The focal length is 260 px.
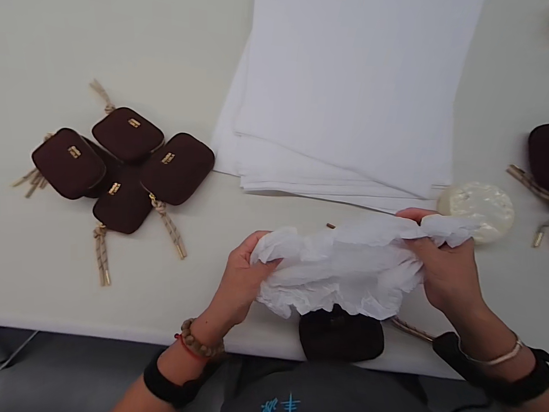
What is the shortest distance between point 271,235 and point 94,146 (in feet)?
1.123

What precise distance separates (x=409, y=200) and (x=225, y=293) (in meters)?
0.321

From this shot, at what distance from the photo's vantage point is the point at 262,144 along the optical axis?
45.1 cm

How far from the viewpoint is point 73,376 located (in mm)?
1293

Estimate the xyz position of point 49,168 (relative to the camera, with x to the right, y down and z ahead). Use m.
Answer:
(-0.361, -0.060, 0.422)

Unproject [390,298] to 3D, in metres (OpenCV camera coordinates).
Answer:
(0.133, 0.107, 0.302)

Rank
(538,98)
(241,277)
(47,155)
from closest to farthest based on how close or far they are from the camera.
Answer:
(241,277), (47,155), (538,98)

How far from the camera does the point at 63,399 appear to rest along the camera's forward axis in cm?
126.8

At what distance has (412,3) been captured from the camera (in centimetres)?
51.6

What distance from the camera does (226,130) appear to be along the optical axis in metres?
0.470

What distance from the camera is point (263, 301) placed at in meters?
0.331

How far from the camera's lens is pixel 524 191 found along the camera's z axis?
448mm

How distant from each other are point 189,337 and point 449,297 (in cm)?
29.6

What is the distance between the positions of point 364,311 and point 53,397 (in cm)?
168.8

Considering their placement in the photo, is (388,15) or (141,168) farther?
(388,15)

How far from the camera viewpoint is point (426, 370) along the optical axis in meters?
0.384

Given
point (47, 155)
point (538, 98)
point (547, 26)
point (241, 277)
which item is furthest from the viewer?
point (538, 98)

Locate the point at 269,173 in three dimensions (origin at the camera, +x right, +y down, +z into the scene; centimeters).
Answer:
(-0.9, -5.4, 44.1)

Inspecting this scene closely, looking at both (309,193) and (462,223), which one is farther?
(309,193)

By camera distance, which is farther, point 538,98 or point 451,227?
point 538,98

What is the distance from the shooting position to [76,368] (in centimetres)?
129.6

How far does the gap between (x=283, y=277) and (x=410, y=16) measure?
0.569 metres

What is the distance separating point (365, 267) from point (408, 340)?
182 mm
